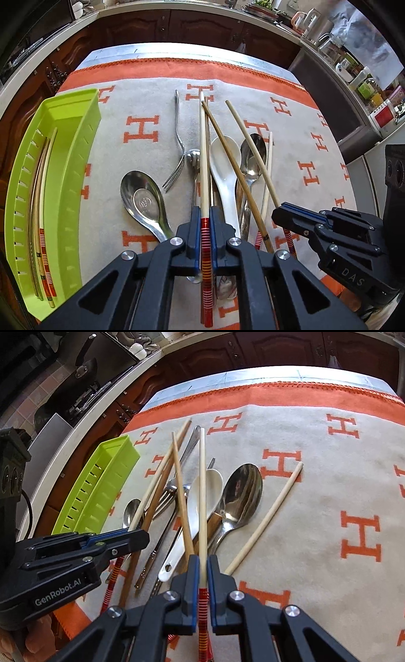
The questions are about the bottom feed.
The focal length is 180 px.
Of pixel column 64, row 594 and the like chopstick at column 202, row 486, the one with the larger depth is the like chopstick at column 202, row 486.
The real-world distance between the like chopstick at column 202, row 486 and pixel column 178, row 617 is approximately 10.5 cm.
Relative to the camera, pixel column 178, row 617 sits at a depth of 6.6 cm.
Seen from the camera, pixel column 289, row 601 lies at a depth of 11.5 cm.
